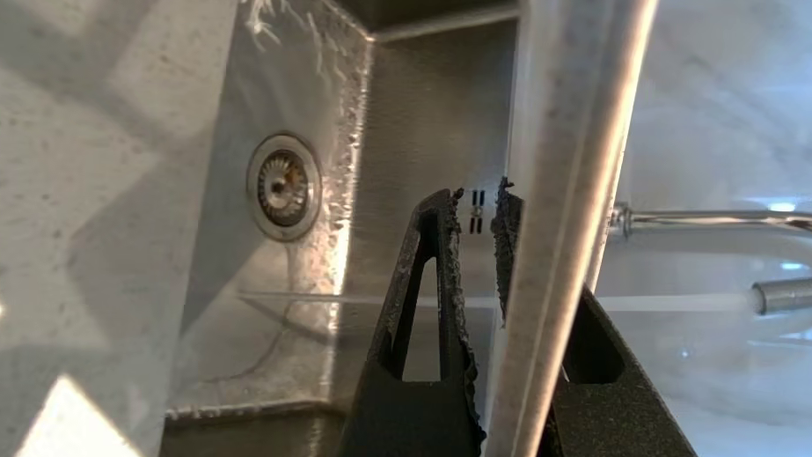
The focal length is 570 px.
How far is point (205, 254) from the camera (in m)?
0.523
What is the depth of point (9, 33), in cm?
18.3
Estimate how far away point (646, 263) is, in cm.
64.7
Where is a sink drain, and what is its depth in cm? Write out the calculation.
Location: (284, 180)
Opposite edges: (283, 135), (283, 239)
Span in the image = 239 - 135 = 104 px
Real span ≈ 11.3 cm
Distance = focal length × real span / span in the image = 570 × 11.3 / 104 = 61.9 cm
